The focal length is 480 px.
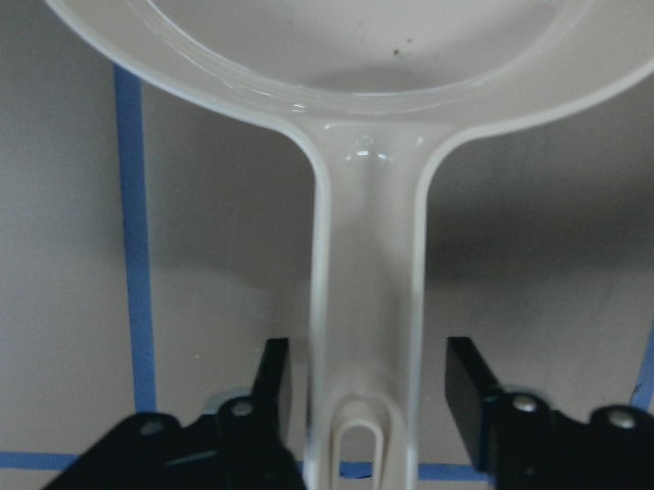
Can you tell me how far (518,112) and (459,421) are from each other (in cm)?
9.4

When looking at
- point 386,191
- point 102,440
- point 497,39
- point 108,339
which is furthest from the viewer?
point 108,339

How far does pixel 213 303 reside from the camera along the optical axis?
0.214m

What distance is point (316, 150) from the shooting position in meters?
0.143

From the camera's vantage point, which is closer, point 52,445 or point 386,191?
point 386,191

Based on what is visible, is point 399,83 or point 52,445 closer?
point 399,83

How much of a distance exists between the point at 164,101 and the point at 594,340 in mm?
220

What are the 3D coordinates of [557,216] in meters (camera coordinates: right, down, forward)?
(0.098, -0.012, 0.210)

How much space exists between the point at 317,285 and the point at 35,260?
0.444ft

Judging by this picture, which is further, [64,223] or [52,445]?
[52,445]

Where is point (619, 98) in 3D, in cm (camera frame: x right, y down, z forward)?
(11.8, -6.0, 19.7)

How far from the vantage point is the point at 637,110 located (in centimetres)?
19.8

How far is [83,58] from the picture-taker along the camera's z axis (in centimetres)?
18.5

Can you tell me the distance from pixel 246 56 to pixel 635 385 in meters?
0.236

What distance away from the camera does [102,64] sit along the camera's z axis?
0.611 ft

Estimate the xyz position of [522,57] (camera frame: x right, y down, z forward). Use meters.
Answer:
(0.073, -0.073, 0.187)

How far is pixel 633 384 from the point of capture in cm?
23.4

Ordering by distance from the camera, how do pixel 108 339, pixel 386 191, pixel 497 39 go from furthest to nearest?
1. pixel 108 339
2. pixel 497 39
3. pixel 386 191

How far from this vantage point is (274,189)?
20.1 centimetres

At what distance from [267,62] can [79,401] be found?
17.8 cm

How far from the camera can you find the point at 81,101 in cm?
18.9

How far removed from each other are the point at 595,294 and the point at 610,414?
135mm

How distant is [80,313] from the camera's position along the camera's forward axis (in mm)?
213
